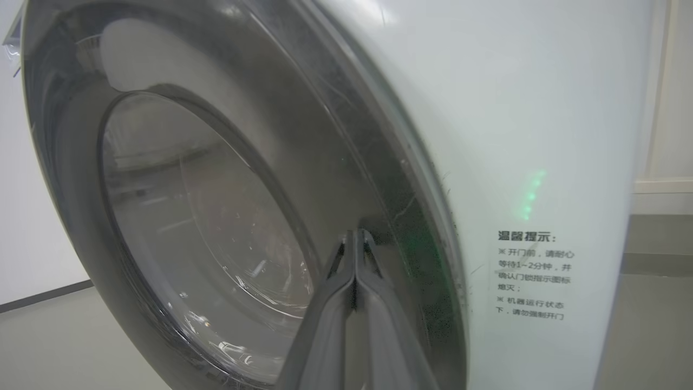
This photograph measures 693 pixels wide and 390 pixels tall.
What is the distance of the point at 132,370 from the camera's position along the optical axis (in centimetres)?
71.7

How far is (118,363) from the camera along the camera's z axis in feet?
2.462
